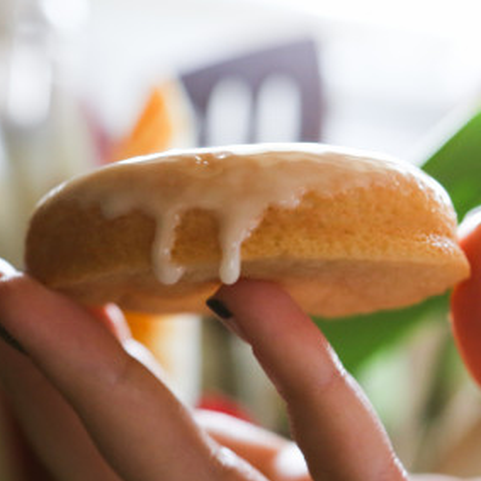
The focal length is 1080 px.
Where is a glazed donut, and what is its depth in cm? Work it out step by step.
Location: (248, 230)
Opposite edges: (28, 230), (456, 230)
Size in the image = 456 - 28 = 428 px
Physical size ≈ 7.4 cm
Distance = focal length · physical size / size in the image = 1080 · 7.4 / 428 = 18.7 cm
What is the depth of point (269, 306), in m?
0.180
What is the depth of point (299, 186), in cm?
18.4
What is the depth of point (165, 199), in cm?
18.4
